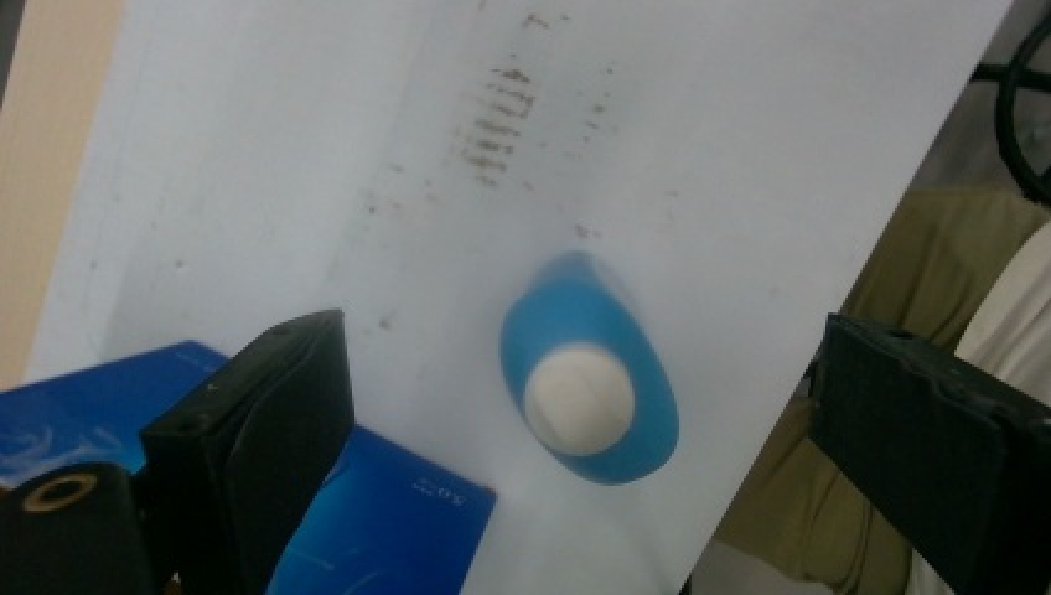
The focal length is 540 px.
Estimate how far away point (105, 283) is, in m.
0.387
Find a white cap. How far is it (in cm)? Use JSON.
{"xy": [578, 407], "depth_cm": 15.5}
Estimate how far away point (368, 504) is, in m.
0.302
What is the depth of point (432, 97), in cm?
34.0
